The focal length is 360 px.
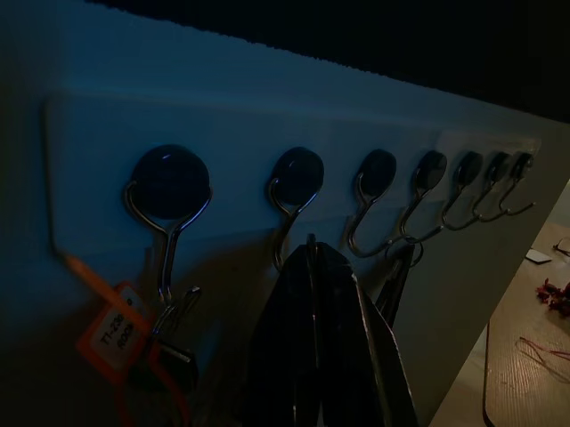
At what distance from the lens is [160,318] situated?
0.286 ft

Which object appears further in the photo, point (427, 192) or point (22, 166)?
point (427, 192)

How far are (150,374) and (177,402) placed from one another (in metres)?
0.013

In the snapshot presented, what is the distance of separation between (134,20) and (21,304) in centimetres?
6.4

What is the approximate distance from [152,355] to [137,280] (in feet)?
0.059

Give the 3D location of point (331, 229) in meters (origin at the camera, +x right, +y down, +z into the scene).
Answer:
(0.017, 0.005, 0.129)

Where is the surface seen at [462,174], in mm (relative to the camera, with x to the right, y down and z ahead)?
(88, -21, 174)

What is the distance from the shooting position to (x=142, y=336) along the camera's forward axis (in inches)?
3.30

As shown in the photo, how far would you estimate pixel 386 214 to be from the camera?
0.490 feet

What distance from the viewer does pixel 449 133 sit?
0.157m

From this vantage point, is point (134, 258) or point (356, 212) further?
point (356, 212)

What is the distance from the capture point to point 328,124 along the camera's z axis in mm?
107

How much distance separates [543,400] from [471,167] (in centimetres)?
45.6

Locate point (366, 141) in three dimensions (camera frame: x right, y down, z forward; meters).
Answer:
(0.028, -0.026, 0.122)

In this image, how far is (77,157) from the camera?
0.068 m

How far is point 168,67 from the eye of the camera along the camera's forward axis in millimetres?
75

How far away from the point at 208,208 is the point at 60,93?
1.59 inches

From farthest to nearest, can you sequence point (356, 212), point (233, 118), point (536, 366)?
point (536, 366), point (356, 212), point (233, 118)

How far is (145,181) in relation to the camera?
0.075 meters

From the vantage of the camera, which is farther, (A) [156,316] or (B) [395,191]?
(B) [395,191]

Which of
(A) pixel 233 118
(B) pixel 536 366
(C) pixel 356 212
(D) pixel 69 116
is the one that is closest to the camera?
(D) pixel 69 116

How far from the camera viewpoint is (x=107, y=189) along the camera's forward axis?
0.074 m

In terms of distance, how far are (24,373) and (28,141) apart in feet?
0.177
